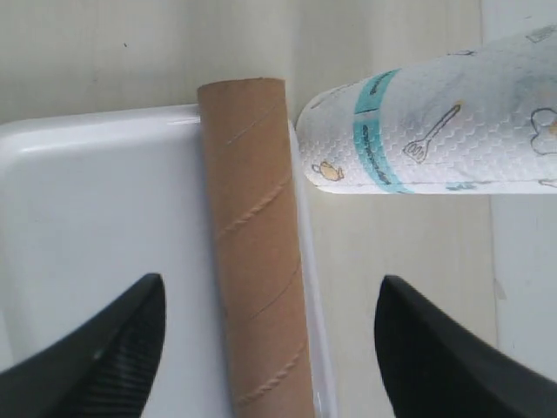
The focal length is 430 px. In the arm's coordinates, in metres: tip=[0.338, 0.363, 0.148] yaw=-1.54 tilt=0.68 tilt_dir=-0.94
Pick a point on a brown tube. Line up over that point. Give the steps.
Brown tube: at (244, 119)
Spot straight below the gripper: (121, 244)
Gap right in the picture ~ 0.045 m
Gap up in the picture ~ 0.071 m
Picture right, in the arm's axes = (cos(yaw), sin(yaw)) = (cos(-1.54), sin(-1.54)) = (0.031, -1.000)
Picture up, in the arm's axes = (-sin(yaw), cos(yaw)) = (1.000, 0.031)
Move = gap right * picture right + gap up * picture up = 0.045 * (0.031, -1.000) + 0.071 * (1.000, 0.031) = (0.072, -0.043) m
Target = tip + move = (0.338, 0.363) + (0.072, -0.043) = (0.410, 0.320) m
Length of the move = sqrt(0.072**2 + (-0.043)**2) = 0.084 m
Lined up before the move (within 0.02 m)? 0.084 >= 0.02, so no
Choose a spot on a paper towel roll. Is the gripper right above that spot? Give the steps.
Paper towel roll: at (461, 122)
Spot straight below the gripper: (121, 244)
Gap right in the picture ~ 0.122 m
Gap up in the picture ~ 0.068 m
Picture right, in the arm's axes = (cos(yaw), sin(yaw)) = (cos(-1.54), sin(-1.54)) = (0.031, -1.000)
Picture up, in the arm's axes = (-sin(yaw), cos(yaw)) = (1.000, 0.031)
Move = gap right * picture right + gap up * picture up = 0.122 * (0.031, -1.000) + 0.068 * (1.000, 0.031) = (0.072, -0.120) m
Target = tip + move = (0.338, 0.363) + (0.072, -0.120) = (0.410, 0.243) m
Length of the move = sqrt(0.072**2 + (-0.120)**2) = 0.140 m
Lined up (within 0.02 m)? 0.140 >= 0.02, so no
